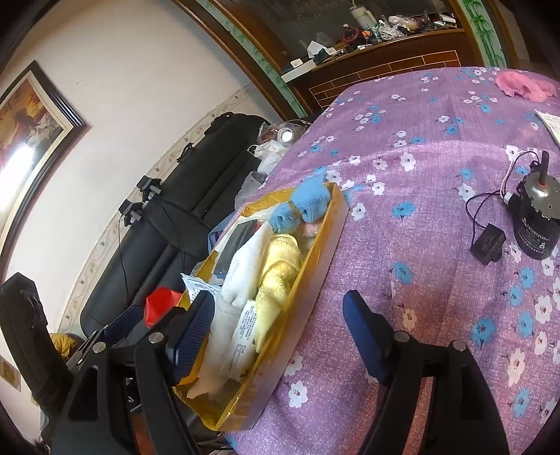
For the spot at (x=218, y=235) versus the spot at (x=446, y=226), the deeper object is the spot at (x=218, y=235).
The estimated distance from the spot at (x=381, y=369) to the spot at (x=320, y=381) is 123 mm.
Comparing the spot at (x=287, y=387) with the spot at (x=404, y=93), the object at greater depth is the spot at (x=404, y=93).
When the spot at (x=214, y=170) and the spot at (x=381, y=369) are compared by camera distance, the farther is the spot at (x=214, y=170).
